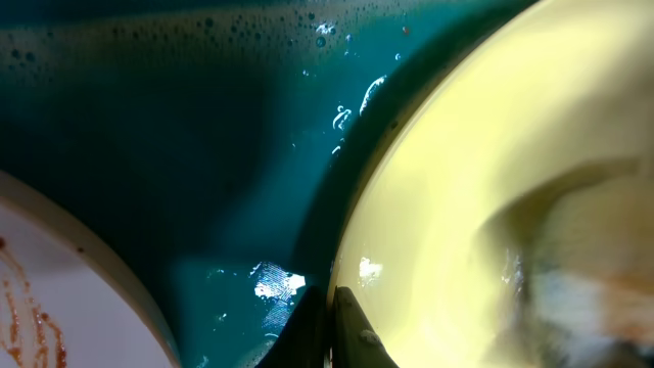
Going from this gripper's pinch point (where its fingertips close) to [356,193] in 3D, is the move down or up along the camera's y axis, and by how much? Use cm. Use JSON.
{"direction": "up", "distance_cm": 3.1}

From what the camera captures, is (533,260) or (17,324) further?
(533,260)

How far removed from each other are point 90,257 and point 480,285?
11.9 cm

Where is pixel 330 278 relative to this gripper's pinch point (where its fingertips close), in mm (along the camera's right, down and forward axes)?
(2, -4, 8)

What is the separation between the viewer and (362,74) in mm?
86

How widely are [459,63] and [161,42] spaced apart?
73 millimetres

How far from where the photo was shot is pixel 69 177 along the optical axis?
0.268 ft

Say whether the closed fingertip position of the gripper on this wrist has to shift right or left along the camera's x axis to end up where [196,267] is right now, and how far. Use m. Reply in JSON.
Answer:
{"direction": "left", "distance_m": 0.037}

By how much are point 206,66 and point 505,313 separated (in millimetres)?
127

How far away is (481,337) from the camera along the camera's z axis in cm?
12.1

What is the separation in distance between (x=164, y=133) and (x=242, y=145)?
0.019 metres

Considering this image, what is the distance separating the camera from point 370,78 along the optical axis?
0.086 metres

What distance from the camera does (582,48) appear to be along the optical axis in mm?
90

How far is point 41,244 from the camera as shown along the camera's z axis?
0.081 meters

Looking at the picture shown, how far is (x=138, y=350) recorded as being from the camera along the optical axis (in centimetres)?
9.7

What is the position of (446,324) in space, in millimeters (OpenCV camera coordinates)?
(41, 49, 116)

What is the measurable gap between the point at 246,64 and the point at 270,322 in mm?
79

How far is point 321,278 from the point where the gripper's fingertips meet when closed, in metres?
0.011

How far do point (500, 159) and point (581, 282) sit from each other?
0.200ft

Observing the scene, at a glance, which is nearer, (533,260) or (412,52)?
(412,52)

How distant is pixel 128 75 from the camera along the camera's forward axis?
0.076m

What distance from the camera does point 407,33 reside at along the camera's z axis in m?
0.084

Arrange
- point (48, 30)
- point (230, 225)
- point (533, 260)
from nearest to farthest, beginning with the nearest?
point (48, 30) → point (230, 225) → point (533, 260)

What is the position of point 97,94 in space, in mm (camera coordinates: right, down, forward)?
(-54, -21, 76)

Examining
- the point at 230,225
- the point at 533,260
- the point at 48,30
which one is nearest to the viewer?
the point at 48,30

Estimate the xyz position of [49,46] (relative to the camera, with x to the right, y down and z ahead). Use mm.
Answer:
(-61, -30, 71)
